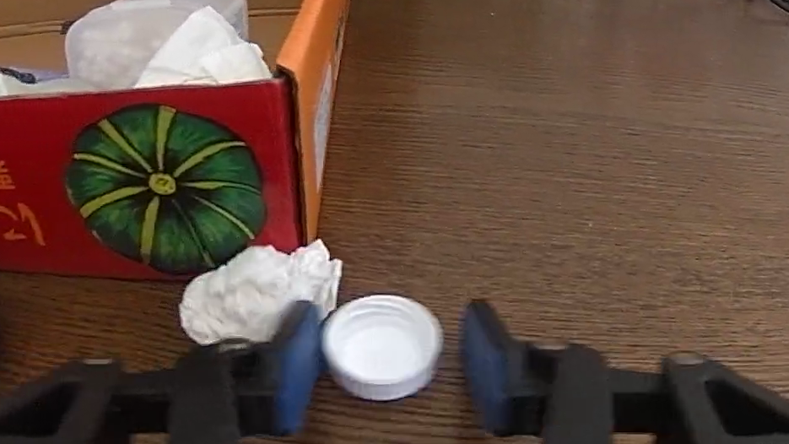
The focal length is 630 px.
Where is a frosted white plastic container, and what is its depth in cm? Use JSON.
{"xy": [116, 38], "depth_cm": 23.2}
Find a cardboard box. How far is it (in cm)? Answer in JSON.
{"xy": [172, 175], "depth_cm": 16.2}
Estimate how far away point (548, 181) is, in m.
0.23
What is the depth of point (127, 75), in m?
0.22
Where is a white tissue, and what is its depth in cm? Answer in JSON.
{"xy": [243, 300], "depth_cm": 15.0}
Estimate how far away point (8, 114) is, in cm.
14.8
